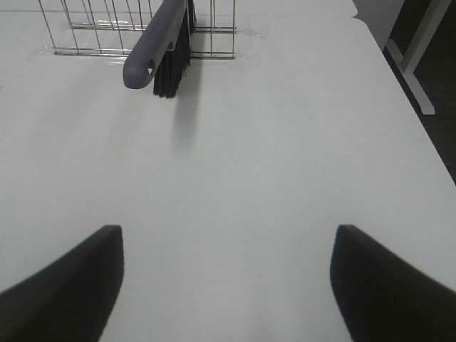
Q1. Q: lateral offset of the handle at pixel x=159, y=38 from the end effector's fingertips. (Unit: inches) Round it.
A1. Maybe 3 inches to the left.

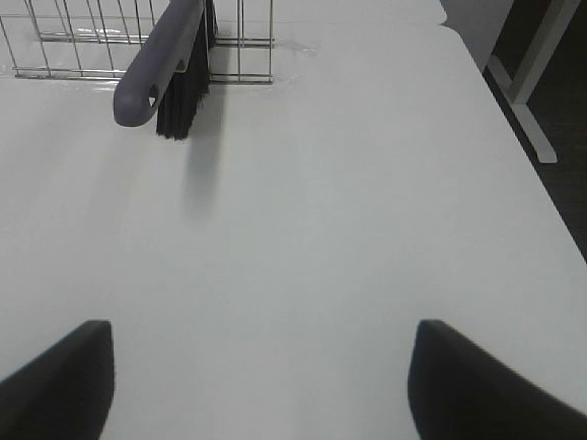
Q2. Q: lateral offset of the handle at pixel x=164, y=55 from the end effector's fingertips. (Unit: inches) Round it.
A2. Maybe 3 inches to the left.

